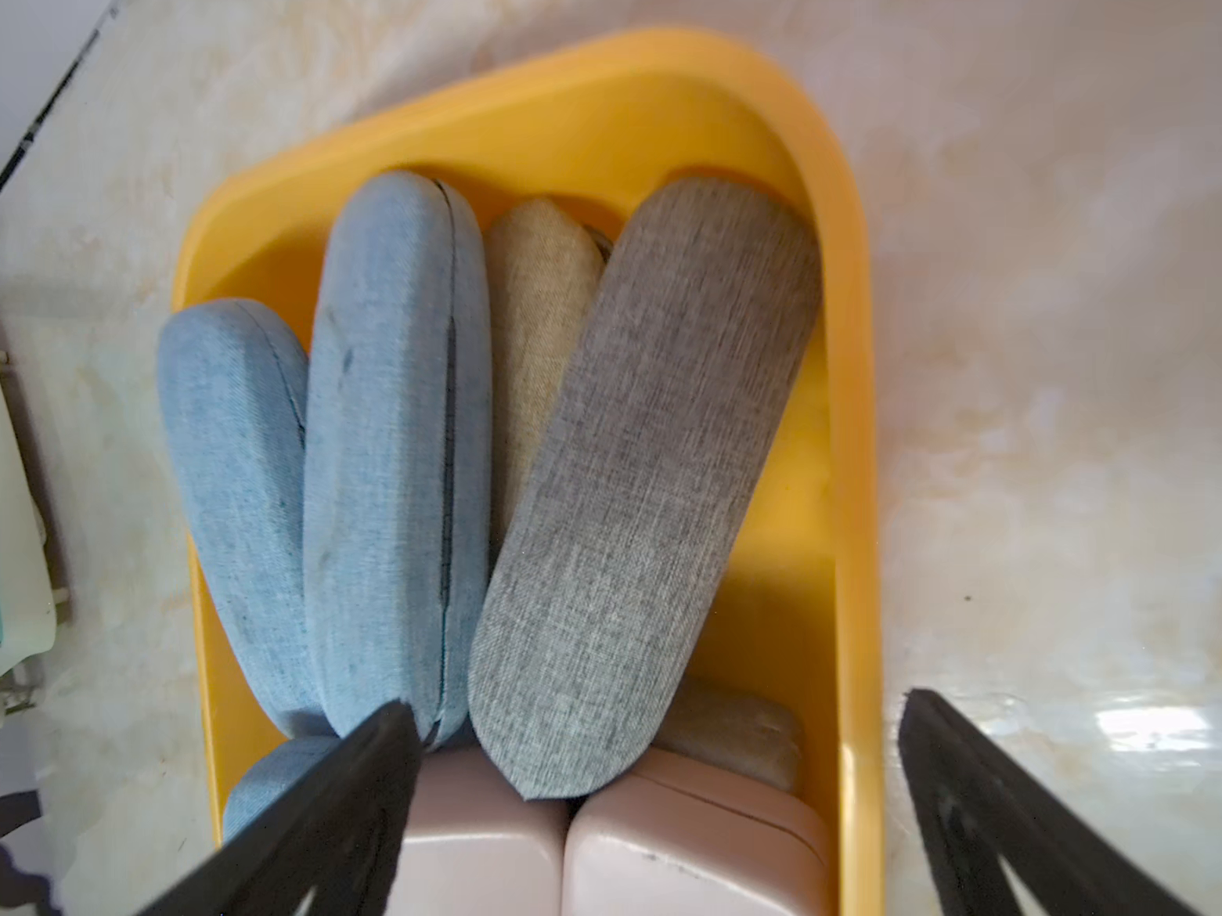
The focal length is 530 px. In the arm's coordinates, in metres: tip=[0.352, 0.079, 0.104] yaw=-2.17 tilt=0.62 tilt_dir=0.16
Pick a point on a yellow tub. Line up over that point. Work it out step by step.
Yellow tub: at (587, 124)
Spot straight below the gripper: (784, 591)
Error right in the image ≈ -0.039 m
Error up in the image ≈ 0.124 m
Image right, in the arm's axes = (cos(yaw), sin(yaw)) = (cos(-2.17), sin(-2.17)) = (-0.564, -0.826)
Image up, in the arm's axes = (-sin(yaw), cos(yaw)) = (0.826, -0.564)
Move = error right × image right + error up × image up = -0.039 × (-0.564, -0.826) + 0.124 × (0.826, -0.564) = (0.124, -0.038) m
New position = tip + move = (0.352, 0.079) + (0.124, -0.038) = (0.476, 0.041) m
Distance to move = √(0.124² + (-0.038)²) = 0.130 m
Lined up already (within 0.02 m)? 0.130 ≥ 0.02, so no
